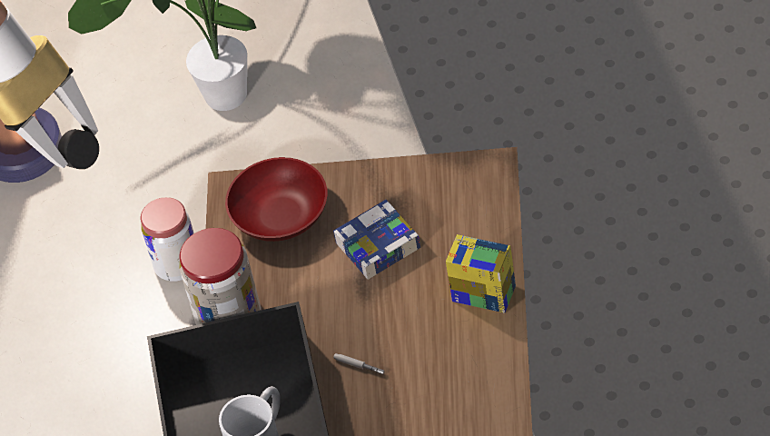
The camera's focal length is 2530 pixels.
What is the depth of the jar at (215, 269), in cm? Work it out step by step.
Physical size ≈ 11.9 cm
Edge pixels: (204, 229), (228, 317)
Apparent size = √((228 - 204)² + (317 - 229)²) = 91 px
Depth = focal length · physical size / apparent size = 2530 · 11.9 / 91 = 330.8 cm
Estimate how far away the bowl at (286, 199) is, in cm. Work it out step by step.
Physical size ≈ 13.7 cm
Edge pixels: (225, 199), (326, 199)
Apparent size = 326 - 225 = 101 px
Depth = focal length · physical size / apparent size = 2530 · 13.7 / 101 = 343.2 cm
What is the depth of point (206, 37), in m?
3.49
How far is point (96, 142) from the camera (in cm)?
309.1
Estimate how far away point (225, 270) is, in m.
3.21
